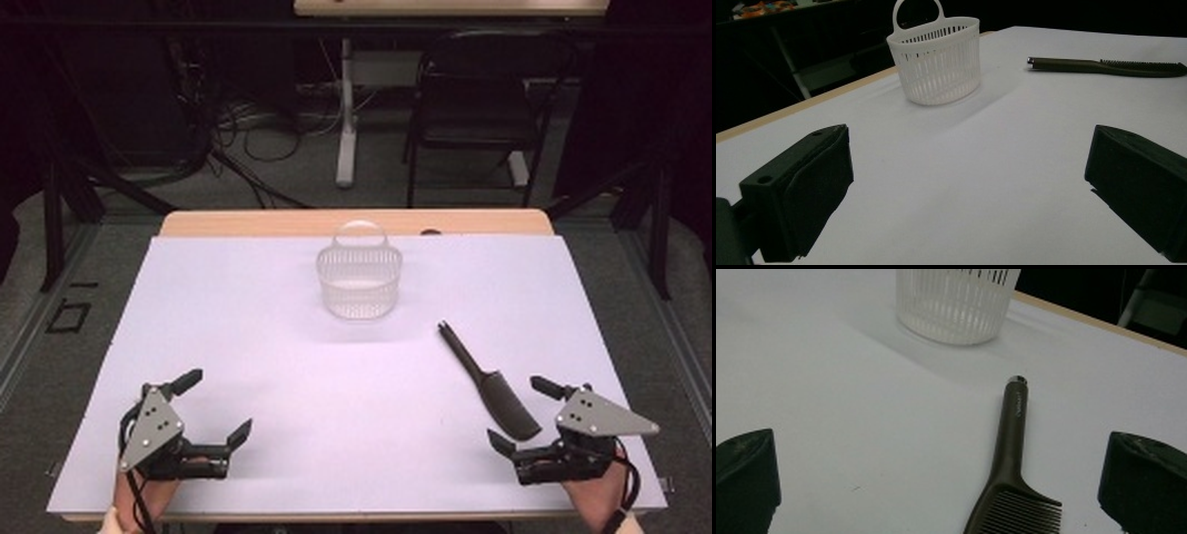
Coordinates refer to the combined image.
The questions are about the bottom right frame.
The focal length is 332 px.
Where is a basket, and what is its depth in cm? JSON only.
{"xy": [957, 284], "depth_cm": 30.7}
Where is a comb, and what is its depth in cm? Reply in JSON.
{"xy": [1003, 505], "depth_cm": 19.0}
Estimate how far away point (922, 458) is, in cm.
23.0
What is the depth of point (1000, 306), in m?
0.33
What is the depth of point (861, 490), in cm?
20.5
